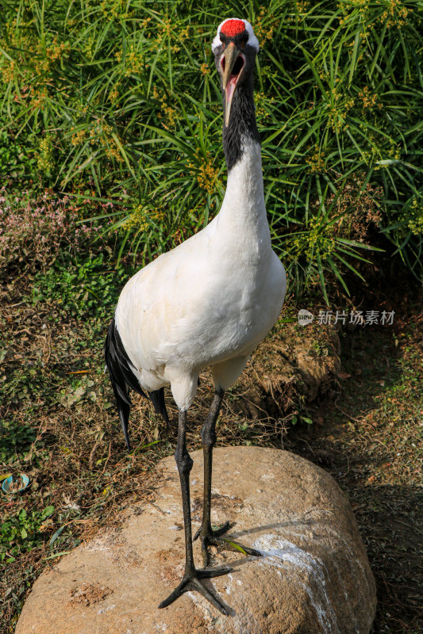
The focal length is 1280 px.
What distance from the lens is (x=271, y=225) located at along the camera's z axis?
8.80 m

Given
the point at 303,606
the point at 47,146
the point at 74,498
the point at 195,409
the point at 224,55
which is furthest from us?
the point at 47,146

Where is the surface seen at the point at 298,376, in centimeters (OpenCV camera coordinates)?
(56, 39, 836)

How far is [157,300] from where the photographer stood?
199 inches

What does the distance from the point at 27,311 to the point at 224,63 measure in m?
4.49

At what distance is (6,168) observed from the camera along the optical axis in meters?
10.0

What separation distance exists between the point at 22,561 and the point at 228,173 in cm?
239

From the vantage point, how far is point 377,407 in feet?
29.8

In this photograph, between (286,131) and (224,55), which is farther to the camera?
(286,131)

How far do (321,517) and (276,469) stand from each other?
503 millimetres

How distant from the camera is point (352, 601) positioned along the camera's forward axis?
18.4ft

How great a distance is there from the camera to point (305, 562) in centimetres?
530

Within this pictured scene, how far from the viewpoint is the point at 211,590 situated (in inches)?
195

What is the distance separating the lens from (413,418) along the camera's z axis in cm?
891

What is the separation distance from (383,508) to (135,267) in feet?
9.49

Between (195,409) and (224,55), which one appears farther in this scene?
(195,409)

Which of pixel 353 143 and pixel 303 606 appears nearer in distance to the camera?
pixel 303 606

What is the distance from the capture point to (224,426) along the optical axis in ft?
25.0

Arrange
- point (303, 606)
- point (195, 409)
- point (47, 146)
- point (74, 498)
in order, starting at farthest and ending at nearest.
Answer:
point (47, 146) → point (195, 409) → point (74, 498) → point (303, 606)

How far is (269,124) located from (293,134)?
0.30 meters

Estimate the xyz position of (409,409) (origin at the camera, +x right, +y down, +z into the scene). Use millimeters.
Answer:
(1391, 651, 9023)

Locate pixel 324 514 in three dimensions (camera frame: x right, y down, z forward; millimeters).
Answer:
(521, 916, 5926)

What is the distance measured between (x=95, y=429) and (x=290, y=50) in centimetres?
313
